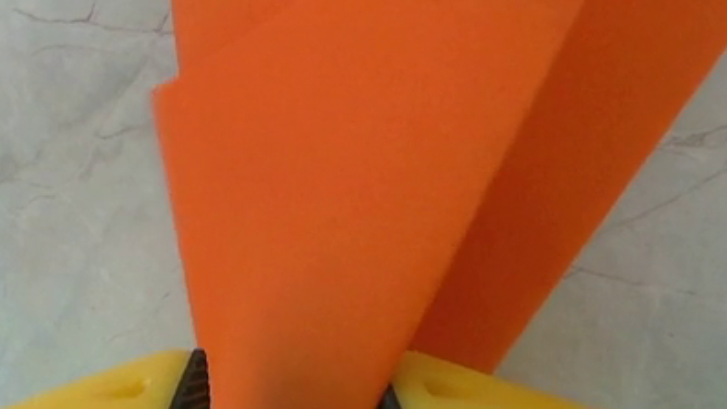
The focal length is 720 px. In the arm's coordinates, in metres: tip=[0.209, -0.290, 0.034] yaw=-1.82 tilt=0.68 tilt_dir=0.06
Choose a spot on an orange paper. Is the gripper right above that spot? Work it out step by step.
Orange paper: at (315, 241)
Where the gripper would land: (284, 386)
Offset right in the image ≈ 0.006 m
Offset up in the image ≈ 0.018 m
Image right, in the arm's axes = (cos(yaw), sin(yaw)) = (cos(-1.82), sin(-1.82)) = (-0.247, -0.969)
Image up, in the arm's axes = (-sin(yaw), cos(yaw)) = (0.969, -0.247)
Move = offset right × image right + offset up × image up = 0.006 × (-0.247, -0.969) + 0.018 × (0.969, -0.247) = (0.016, -0.010) m
Goal = tip + move = (0.209, -0.290) + (0.016, -0.010) = (0.225, -0.300) m
Length of the move = √(0.016² + (-0.010)²) = 0.019 m
Lined up (within 0.02 m)? 0.019 < 0.02, so yes
